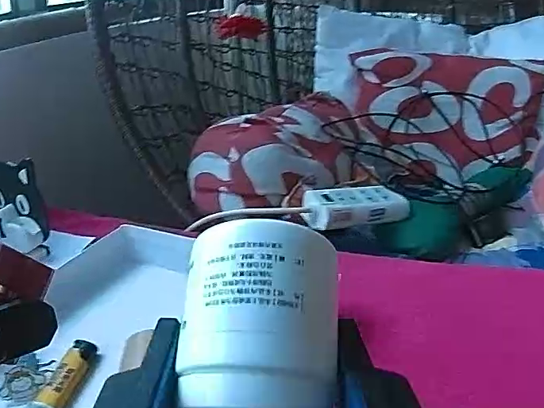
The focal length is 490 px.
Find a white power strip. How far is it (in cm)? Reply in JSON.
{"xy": [350, 205], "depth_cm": 55.4}
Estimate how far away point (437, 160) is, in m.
0.795
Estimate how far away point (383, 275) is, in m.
0.475
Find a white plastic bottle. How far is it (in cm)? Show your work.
Pixel: (258, 331)
Edge pixels: (178, 351), (335, 364)
Size in pixels = √((335 - 178)² + (364 - 351)²) = 158 px
Real size ≈ 3.2 cm
Depth = focal length × real size / size in pixels = 490 × 3.2 / 158 = 9.9 cm
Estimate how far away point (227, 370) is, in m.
0.089
